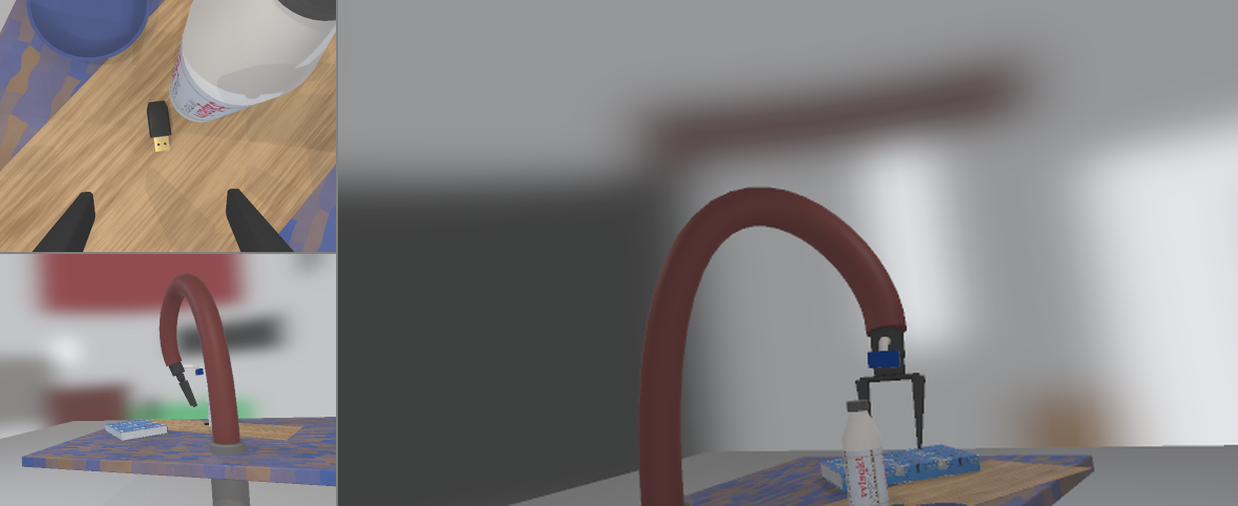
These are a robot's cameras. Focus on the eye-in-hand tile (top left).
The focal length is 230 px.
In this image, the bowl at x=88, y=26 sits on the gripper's left.
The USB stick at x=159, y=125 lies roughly 8.2cm from the fingertips.
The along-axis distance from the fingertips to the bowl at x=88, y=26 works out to 11.3cm.
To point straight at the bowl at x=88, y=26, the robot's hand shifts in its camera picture up.
